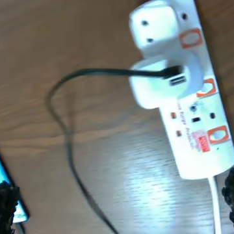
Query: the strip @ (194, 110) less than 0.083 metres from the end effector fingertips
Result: No
